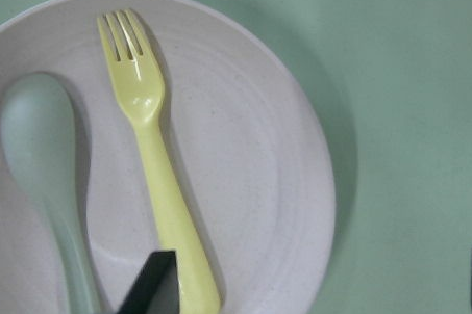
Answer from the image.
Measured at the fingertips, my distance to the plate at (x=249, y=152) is 9.8 centimetres.
